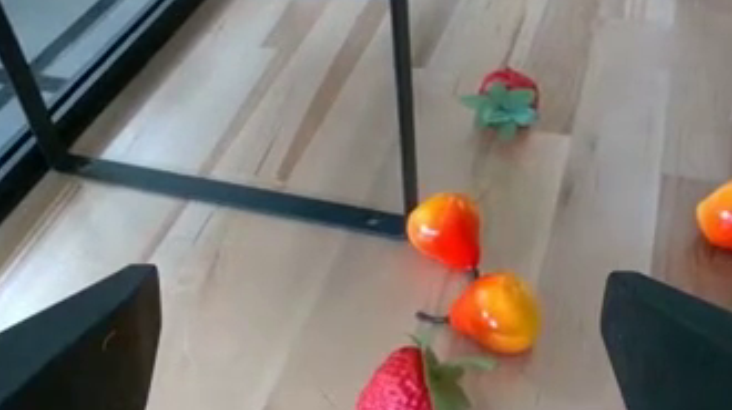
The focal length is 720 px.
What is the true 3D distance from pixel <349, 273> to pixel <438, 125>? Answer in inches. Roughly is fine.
approx 4 inches

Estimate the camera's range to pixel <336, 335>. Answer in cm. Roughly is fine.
Roughly 30 centimeters.

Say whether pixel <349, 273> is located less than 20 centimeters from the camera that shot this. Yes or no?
no

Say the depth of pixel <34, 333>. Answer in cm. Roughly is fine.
The camera is 8 centimeters from pixel <34, 333>.

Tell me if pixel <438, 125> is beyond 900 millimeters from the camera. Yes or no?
no

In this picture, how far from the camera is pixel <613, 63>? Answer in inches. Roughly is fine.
It's roughly 17 inches from the lens.

